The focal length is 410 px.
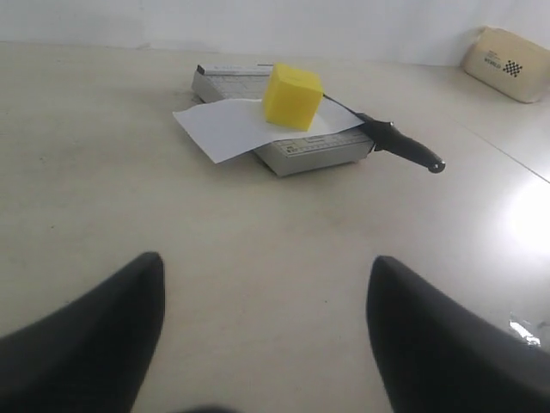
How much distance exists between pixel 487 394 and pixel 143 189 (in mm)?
401

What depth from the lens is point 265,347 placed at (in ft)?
1.08

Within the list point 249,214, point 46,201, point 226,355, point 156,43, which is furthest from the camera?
point 156,43

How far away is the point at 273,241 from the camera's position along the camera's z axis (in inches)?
16.86

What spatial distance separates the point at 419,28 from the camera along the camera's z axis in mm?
1104

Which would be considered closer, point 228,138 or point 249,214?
point 249,214

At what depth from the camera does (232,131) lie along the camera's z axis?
1.697 feet

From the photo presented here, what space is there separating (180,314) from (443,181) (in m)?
0.49

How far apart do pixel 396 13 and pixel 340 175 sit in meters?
0.63

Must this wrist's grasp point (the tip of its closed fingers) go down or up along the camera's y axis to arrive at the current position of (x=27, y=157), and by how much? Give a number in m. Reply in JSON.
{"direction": "up", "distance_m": 0.059}

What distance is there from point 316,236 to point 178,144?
8.05 inches

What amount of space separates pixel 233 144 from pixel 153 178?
10.8 cm

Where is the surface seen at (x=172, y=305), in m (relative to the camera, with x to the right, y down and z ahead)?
(-0.077, 0.094, 0.334)

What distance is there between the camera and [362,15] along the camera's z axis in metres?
0.95

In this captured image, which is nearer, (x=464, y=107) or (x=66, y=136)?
(x=66, y=136)

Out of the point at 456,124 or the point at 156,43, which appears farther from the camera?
the point at 456,124

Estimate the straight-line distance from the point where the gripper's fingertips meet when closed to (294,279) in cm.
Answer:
28.2

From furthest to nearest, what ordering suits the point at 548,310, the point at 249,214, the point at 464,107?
the point at 464,107
the point at 548,310
the point at 249,214

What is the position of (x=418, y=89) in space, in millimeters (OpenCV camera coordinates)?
(363, -237, 1005)

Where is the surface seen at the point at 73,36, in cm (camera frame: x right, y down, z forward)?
(-29.2, -22.6, 62.4)

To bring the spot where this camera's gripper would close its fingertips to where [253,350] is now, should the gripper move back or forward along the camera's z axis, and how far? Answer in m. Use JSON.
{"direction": "forward", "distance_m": 0.203}

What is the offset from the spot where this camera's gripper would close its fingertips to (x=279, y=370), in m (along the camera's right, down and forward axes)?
(0.009, 0.111, 0.197)

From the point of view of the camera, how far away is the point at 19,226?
347mm

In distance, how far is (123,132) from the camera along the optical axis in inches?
19.46

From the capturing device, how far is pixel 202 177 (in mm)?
474

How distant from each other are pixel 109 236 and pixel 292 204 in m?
0.21

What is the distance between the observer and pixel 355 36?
98.4 centimetres
